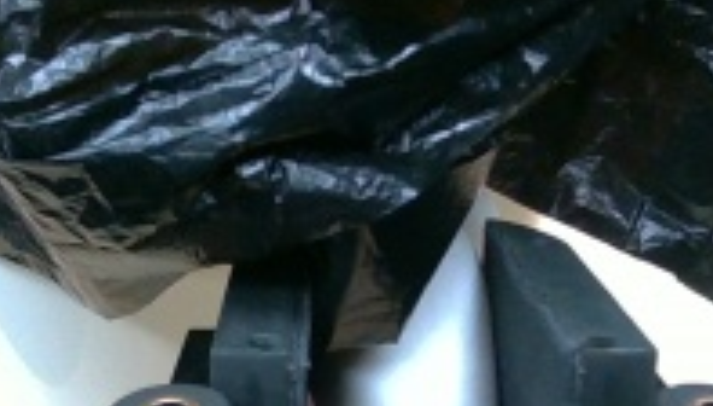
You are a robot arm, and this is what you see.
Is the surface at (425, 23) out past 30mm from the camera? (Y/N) Y
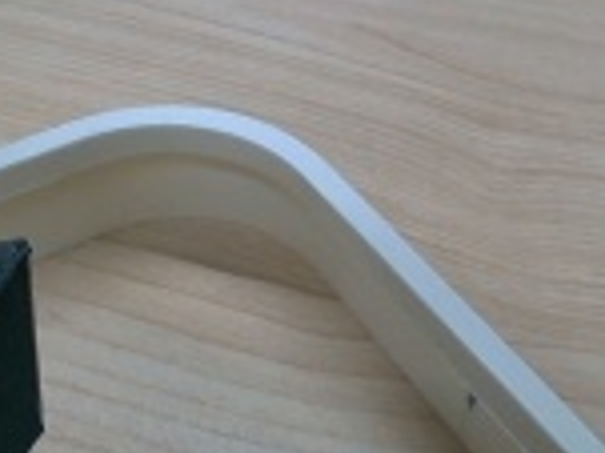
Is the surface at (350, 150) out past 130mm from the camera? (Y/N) Y
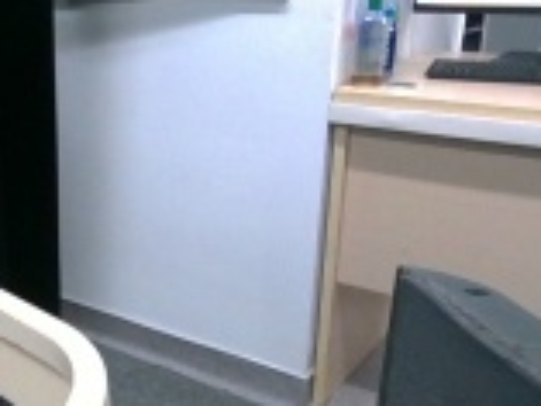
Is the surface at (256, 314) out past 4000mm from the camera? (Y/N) N
